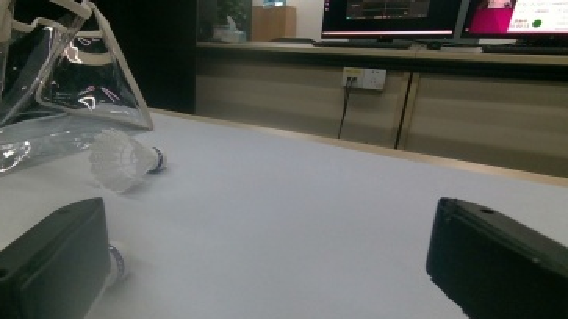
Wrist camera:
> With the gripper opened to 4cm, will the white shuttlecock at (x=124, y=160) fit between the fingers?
no
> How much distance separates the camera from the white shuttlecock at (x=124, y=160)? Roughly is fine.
32cm, roughly.
